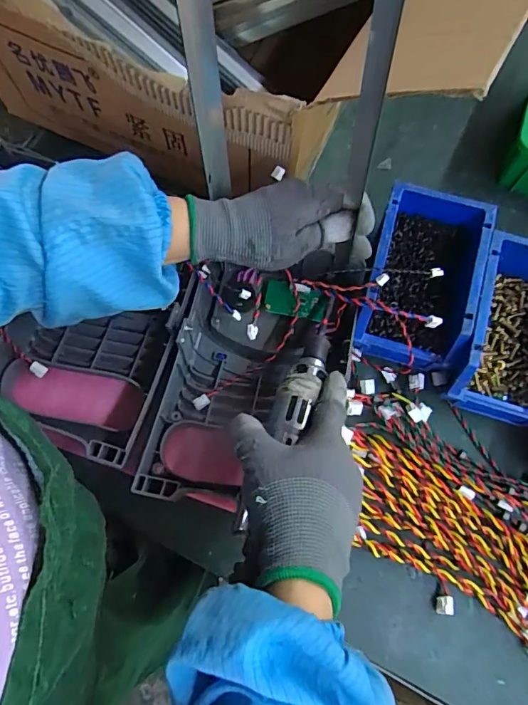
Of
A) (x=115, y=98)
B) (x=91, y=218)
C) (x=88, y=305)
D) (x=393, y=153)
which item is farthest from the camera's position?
(x=393, y=153)

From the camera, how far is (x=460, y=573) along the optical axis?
410 mm

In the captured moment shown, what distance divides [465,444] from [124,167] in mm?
388

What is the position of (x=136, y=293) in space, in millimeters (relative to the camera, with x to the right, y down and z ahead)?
(-98, -46, 351)

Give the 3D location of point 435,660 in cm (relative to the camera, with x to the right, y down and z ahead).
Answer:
(14.7, 26.4, 39.3)

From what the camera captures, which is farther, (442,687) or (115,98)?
(115,98)

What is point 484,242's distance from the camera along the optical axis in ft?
1.42

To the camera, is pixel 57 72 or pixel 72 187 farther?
pixel 57 72

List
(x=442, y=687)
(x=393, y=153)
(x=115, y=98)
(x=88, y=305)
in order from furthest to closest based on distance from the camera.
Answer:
(x=393, y=153) > (x=115, y=98) > (x=442, y=687) > (x=88, y=305)

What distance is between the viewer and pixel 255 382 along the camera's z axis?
44.6 cm

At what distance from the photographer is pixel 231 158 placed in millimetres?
440

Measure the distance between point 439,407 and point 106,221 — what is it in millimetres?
349

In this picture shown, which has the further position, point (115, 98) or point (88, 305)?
point (115, 98)

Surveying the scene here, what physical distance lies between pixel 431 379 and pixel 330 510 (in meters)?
0.24

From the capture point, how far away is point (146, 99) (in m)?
0.41

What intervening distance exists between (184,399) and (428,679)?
321mm

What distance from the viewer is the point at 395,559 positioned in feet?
1.34

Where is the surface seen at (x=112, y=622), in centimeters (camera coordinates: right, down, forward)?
(-12.6, 22.3, 37.9)

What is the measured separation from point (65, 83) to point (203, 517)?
1.416 feet

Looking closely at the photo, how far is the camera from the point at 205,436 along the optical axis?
0.44 metres

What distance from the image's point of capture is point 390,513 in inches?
16.81

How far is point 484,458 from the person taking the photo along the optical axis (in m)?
0.44

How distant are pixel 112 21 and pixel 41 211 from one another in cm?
28.2
